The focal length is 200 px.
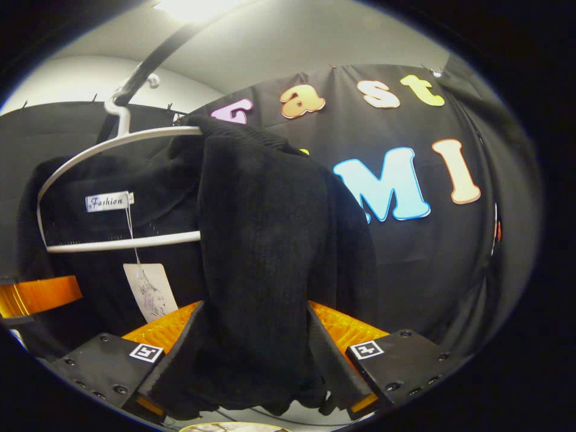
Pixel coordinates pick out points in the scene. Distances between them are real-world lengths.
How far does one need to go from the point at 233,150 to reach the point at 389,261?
70.0 centimetres

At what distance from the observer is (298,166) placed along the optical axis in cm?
13.4

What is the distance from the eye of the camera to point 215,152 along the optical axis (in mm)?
113

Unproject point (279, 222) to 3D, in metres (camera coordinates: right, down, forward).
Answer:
(-0.005, 0.005, 0.122)

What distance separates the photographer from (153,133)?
110 millimetres

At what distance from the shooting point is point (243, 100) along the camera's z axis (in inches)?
34.89

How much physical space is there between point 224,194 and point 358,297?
5.99 inches

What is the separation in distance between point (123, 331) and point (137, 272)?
0.093 meters

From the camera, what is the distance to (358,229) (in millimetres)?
155

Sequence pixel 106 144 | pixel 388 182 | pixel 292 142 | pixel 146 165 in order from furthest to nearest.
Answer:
1. pixel 292 142
2. pixel 388 182
3. pixel 146 165
4. pixel 106 144

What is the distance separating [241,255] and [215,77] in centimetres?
294.1

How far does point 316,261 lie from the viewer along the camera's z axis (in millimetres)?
132

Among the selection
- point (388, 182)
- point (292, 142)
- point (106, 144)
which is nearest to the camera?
point (106, 144)

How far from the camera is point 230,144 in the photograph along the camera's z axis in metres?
0.115

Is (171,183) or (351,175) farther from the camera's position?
(351,175)

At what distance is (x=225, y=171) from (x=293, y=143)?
2.586 feet

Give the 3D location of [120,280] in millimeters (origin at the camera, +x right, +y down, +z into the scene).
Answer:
(-150, 68, 116)

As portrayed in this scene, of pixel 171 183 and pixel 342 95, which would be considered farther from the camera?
pixel 342 95

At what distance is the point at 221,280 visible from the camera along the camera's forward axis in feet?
0.385

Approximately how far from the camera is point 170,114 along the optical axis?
95.5 cm

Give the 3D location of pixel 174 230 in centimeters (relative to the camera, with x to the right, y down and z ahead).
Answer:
(-8.7, 1.3, 13.0)

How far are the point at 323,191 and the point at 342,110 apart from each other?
819mm

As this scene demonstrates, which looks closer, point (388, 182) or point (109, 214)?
point (109, 214)
